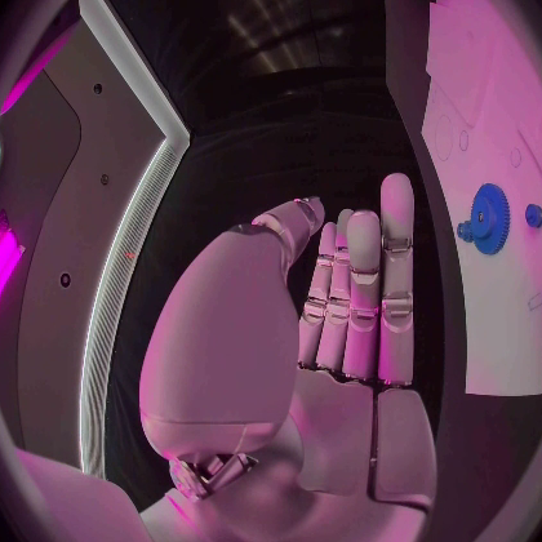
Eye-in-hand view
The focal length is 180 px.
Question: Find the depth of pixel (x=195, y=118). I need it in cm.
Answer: 144.5

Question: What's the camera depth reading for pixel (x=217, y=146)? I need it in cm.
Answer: 122.5

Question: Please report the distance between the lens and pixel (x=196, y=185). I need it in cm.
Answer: 117.3

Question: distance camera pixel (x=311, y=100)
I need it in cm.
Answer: 96.1

